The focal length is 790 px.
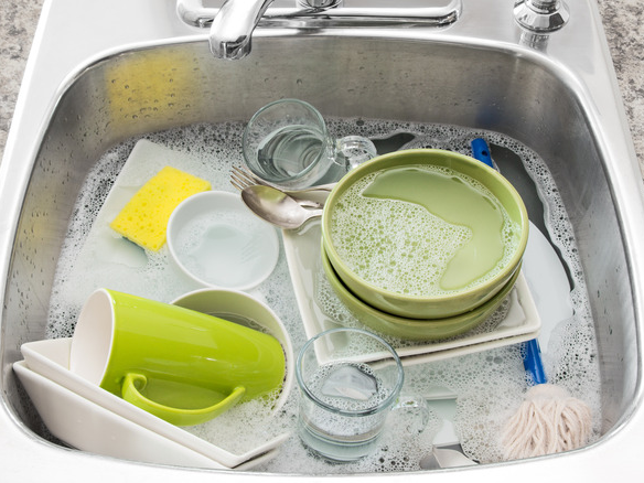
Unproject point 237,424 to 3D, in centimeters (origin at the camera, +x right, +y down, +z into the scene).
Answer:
(-8, 17, 73)

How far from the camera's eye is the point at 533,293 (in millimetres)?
822

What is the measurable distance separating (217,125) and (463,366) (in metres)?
0.42

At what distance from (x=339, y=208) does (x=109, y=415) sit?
0.27 m

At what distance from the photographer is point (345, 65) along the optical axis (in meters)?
0.92

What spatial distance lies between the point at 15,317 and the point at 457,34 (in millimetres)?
558

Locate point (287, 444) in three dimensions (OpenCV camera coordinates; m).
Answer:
(-0.03, 0.19, 0.72)

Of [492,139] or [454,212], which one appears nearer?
[454,212]

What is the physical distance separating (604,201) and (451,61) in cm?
24

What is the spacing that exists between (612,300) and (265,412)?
1.17ft

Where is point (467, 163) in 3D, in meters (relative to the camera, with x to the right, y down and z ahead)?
(0.14, -0.07, 0.74)

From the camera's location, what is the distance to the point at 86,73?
2.88 ft

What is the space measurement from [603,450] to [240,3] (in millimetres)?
501

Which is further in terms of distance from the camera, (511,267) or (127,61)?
(127,61)

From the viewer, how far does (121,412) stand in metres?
0.63

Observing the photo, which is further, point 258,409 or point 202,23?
point 202,23

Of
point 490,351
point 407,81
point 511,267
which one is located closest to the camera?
point 511,267

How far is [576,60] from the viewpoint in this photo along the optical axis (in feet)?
2.89

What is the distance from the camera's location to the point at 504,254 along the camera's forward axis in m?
0.71

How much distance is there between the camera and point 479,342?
72 cm

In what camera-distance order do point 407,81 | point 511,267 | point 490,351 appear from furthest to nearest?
point 407,81 → point 490,351 → point 511,267

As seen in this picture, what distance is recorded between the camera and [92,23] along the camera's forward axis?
912 millimetres

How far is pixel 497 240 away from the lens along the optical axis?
72cm
